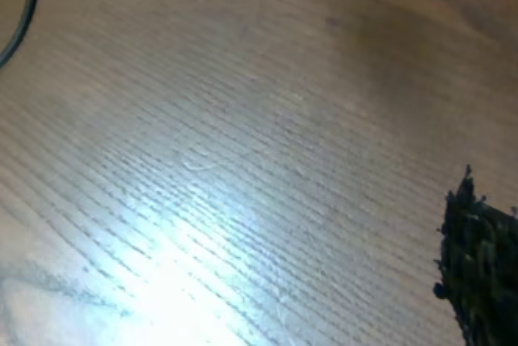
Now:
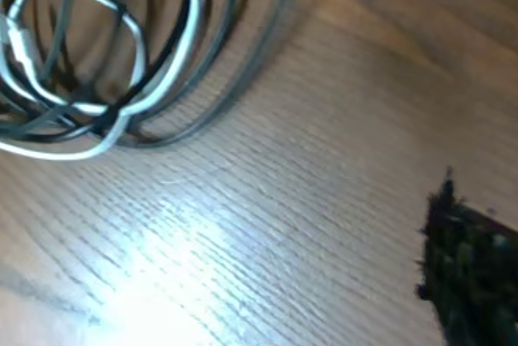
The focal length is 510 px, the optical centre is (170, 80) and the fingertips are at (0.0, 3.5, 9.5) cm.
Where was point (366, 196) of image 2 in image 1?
[409, 173]
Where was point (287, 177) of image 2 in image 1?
[326, 157]
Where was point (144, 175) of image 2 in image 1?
[172, 162]
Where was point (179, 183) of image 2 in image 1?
[209, 169]
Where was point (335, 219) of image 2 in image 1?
[377, 198]
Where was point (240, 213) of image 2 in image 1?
[276, 197]
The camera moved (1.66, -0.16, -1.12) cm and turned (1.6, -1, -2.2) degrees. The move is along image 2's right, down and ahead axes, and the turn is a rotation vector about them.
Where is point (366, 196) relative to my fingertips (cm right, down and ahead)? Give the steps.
Match in image 1: (409, 173)
Lens distortion: small
Corrected for the turn = (409, 173) rotated by (-1.6, 1, 2.2) degrees = (417, 198)
Shift in x = 417 - 366 = 51 px
Pixels from centre = 417 - 170 = 247 px
Depth = (focal length × move right - pixels from centre × move ahead) / shift = (510 × 1.66 - 247 × (-1.12)) / 51 = (846.6 - (-276.64)) / 51 = 1123.24 / 51 = 22.0 cm
Right of the camera = (x - centre x) × depth / focal length = (366 - 170) × 22.0 / 510 = 8.5 cm
Down from the camera = (y - centre y) × depth / focal length = (196 - 80) × 22.0 / 510 = 5.0 cm
From the fingertips = (right, down, depth) - fingertips = (8.5, 5.0, 22.0) - (0.0, 3.5, 9.5) = (8.5, 1.5, 12.5) cm
Between the fingers? no
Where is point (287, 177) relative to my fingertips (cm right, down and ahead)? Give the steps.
Match in image 1: (326, 157)
Lens distortion: small
Corrected for the turn = (326, 157) rotated by (-1.6, 1, 2.2) degrees = (333, 178)
Shift in x = 333 - 287 = 46 px
Pixels from centre = 333 - 170 = 163 px
Depth = (focal length × move right - pixels from centre × move ahead) / shift = (510 × 1.66 - 163 × (-1.12)) / 46 = (846.6 - (-182.56)) / 46 = 1029.16 / 46 = 22.4 cm
Right of the camera = (x - centre x) × depth / focal length = (287 - 170) × 22.4 / 510 = 5.1 cm
Down from the camera = (y - centre y) × depth / focal length = (177 - 80) × 22.4 / 510 = 4.3 cm
From the fingertips = (right, down, depth) - fingertips = (5.1, 4.3, 22.4) - (0.0, 3.5, 9.5) = (5.1, 0.8, 12.9) cm
Between the fingers? no
